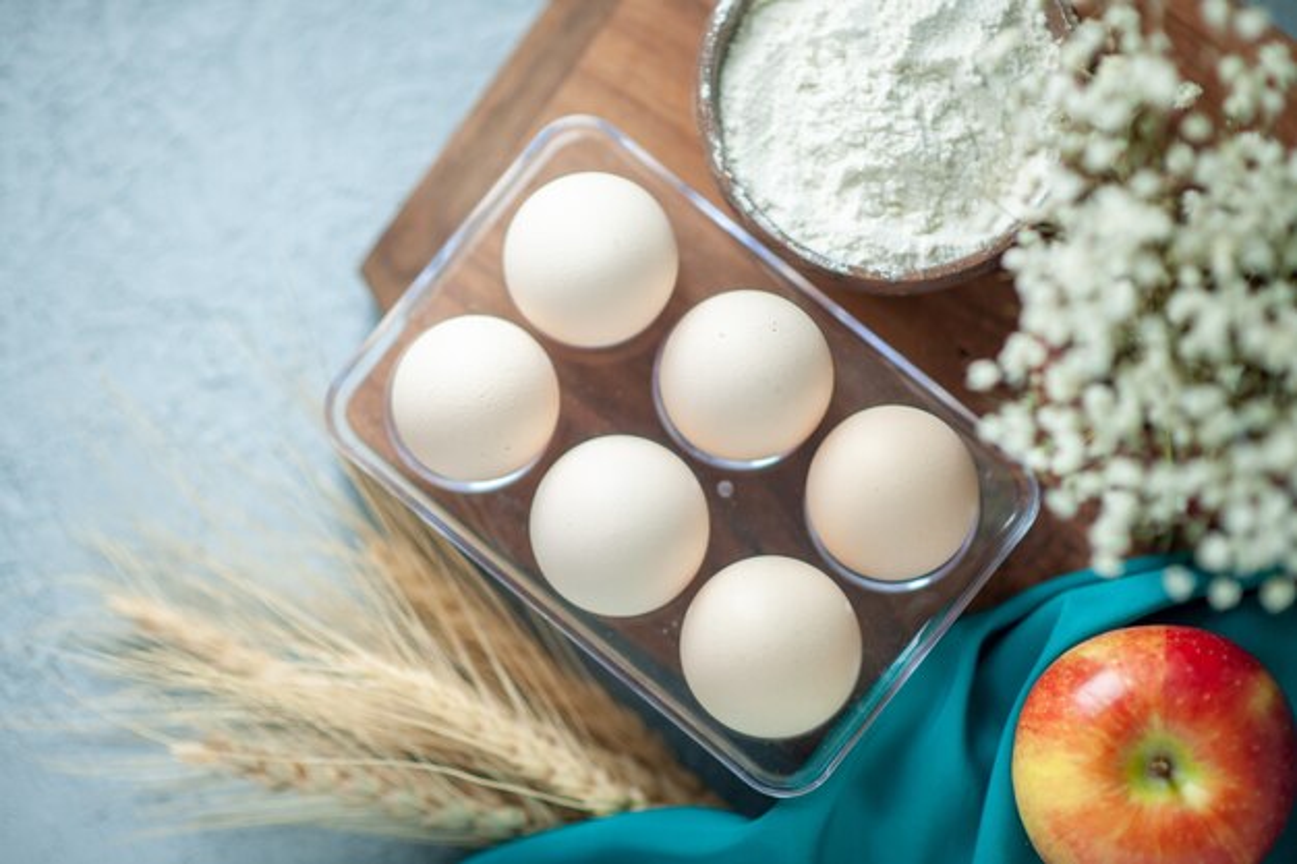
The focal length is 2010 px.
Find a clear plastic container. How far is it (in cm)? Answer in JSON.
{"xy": [726, 490], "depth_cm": 50.7}
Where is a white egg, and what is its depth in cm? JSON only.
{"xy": [771, 647], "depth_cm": 47.2}
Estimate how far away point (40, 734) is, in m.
0.566
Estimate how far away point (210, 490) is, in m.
0.568
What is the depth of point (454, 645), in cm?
52.3
